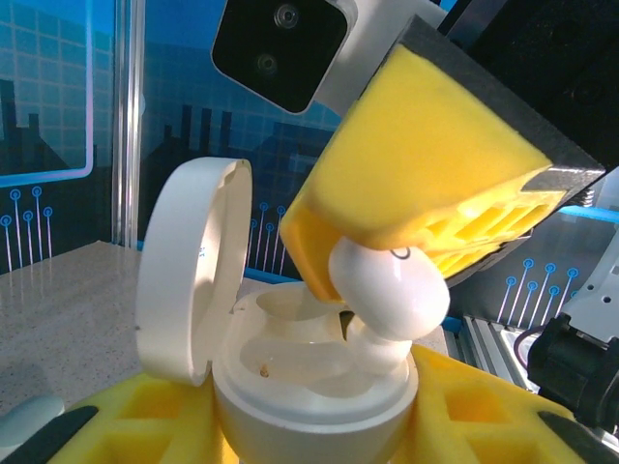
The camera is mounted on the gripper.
What's the distance between the earbud at pixel 392,290 and the lid at pixel 189,280 in cm? Round it.
3
How far from the camera would you say the case at pixel 290,396 is in cm? Round it.
6
How far from the camera would you say the surface at 91,140 is in cm? Round it.
71
I'd like the distance from the camera to the earbud at pixel 392,290. (in cm) Round it.
6
closest to cam between the surface at 259,158 and the lid at pixel 189,280?
lid at pixel 189,280
Report the depth value at the surface at 365,68. (in cm) Round it.
14
Ranking the surface at 338,370 and the surface at 379,56 by distance from the camera, which comes out farther?
surface at 379,56
